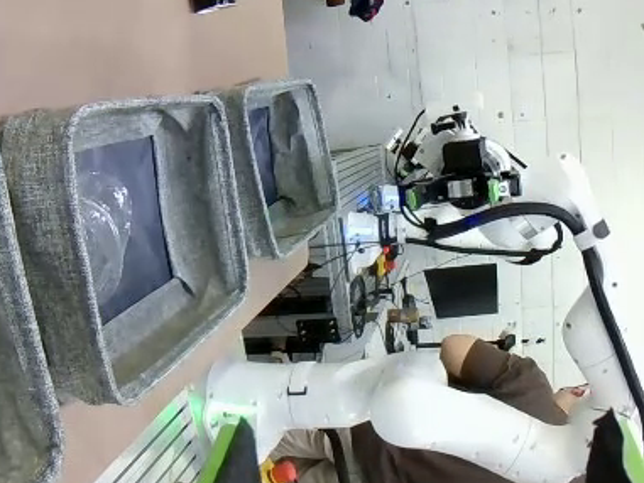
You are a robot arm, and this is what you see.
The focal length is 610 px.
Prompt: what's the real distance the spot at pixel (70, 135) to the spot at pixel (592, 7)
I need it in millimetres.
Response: 3558 mm

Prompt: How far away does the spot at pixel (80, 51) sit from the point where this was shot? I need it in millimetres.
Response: 513 mm

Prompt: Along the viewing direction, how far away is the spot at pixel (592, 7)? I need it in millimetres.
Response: 3189 mm

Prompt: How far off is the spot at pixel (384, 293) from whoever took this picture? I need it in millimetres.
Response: 2499 mm

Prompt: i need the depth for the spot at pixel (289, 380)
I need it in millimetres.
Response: 973 mm

